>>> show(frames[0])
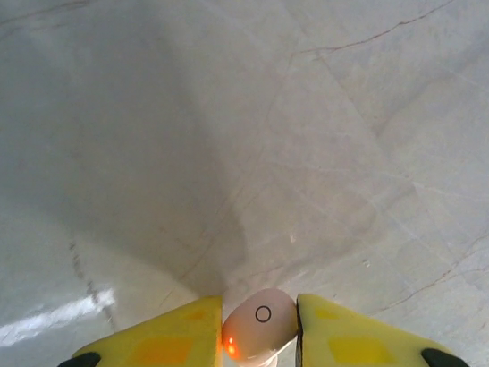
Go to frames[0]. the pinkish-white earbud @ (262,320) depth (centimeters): 8.6
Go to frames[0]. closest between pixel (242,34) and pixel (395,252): pixel (242,34)
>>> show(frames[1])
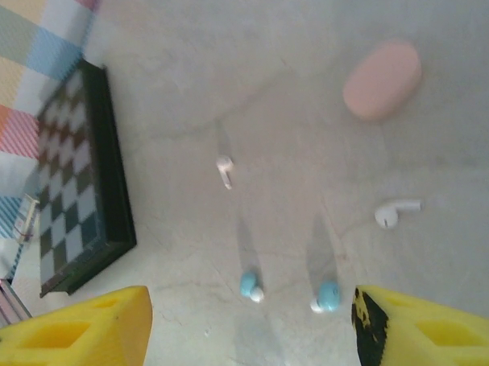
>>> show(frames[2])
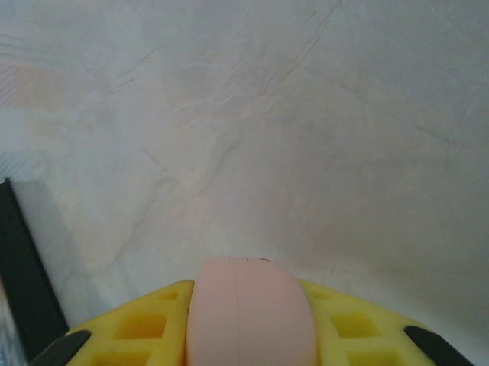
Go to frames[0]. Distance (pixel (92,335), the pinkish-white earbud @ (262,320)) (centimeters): 4.6
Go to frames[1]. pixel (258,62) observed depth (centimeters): 34.5
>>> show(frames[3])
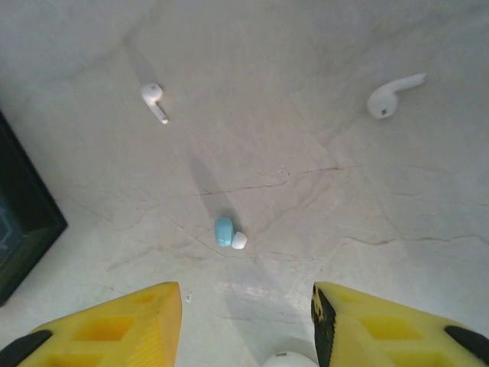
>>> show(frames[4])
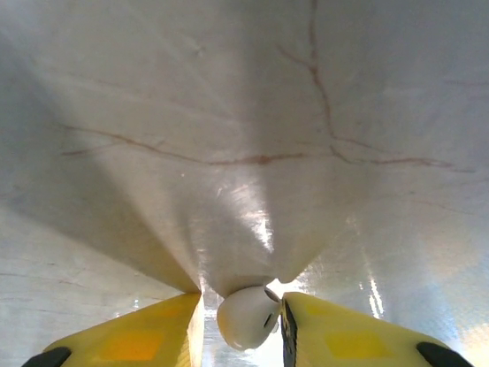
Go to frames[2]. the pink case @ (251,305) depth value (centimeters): 6.3
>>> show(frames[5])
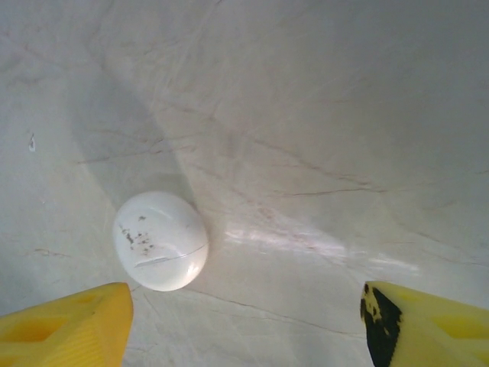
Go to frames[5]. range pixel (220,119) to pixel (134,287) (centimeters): 11.3
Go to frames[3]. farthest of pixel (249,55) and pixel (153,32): pixel (153,32)
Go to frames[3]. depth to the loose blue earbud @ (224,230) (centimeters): 21.6
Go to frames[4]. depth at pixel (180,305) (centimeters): 8.0
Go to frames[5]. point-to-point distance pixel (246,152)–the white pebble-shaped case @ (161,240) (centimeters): 5.5
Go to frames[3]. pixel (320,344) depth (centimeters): 8.7
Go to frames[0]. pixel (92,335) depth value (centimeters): 9.4
